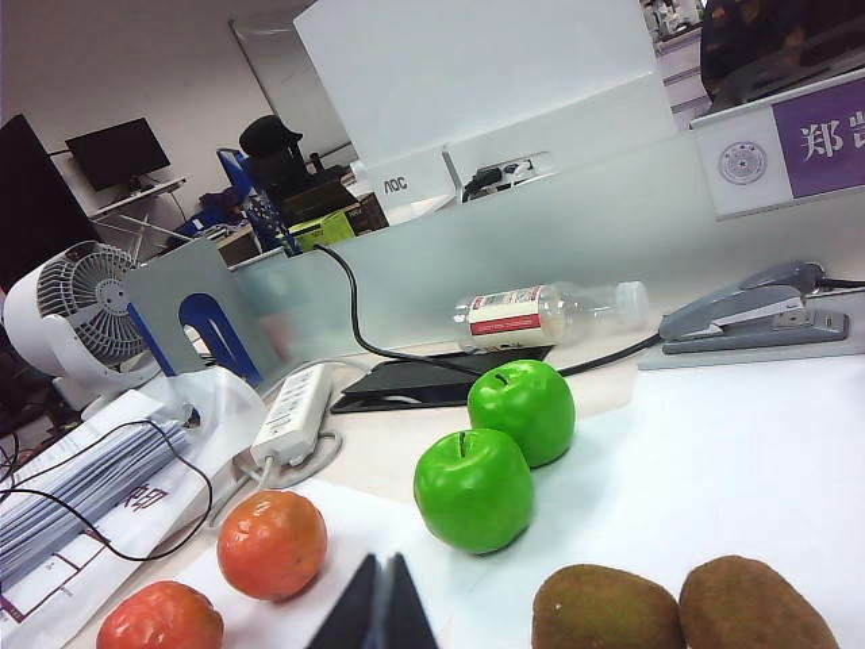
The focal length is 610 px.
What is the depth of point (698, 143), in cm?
51.9
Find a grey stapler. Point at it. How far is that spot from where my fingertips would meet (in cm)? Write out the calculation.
Where the fingertips would meet: pixel (382, 561), depth ≈ 9.6 cm
Grey stapler: pixel (761, 311), depth ≈ 47.9 cm
Forward = object depth - fingertip depth = 47.9 - 9.6 = 38.3 cm
Right of the fingertips ≈ 25.8 cm
Down from the fingertips ≈ -4.5 cm
Distance = √(forward² + right² + down²) = √(38.3² + 25.8² + (-4.5)²) = 46.4 cm
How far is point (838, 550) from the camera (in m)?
0.308
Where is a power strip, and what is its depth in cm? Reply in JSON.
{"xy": [287, 438], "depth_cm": 63.0}
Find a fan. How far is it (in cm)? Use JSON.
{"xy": [68, 323], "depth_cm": 91.8}
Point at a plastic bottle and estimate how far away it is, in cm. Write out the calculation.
Pixel: (560, 311)
Edges: (453, 321), (647, 307)
Size in the image = √((647 - 453)² + (321 - 307)²) = 195 px
Real size ≈ 20.6 cm
Distance = focal length · real size / size in the image = 610 · 20.6 / 195 = 64.4 cm
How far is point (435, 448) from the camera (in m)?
0.426
